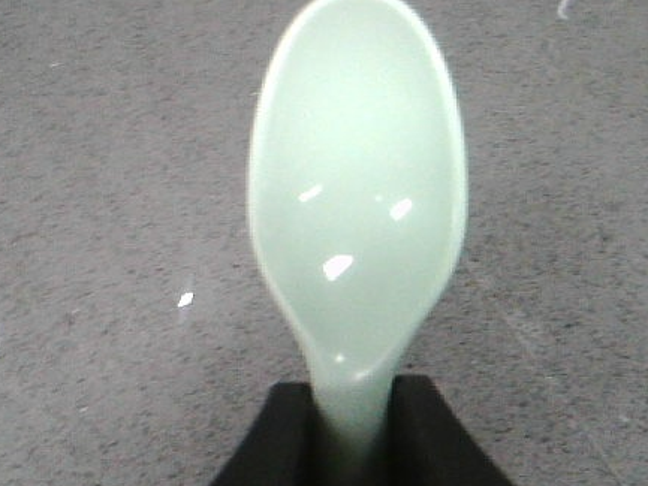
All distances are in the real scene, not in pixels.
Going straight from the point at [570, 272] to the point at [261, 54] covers 25.0 cm.
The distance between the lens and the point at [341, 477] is 11.1 cm.
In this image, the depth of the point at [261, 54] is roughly 50.8 cm.
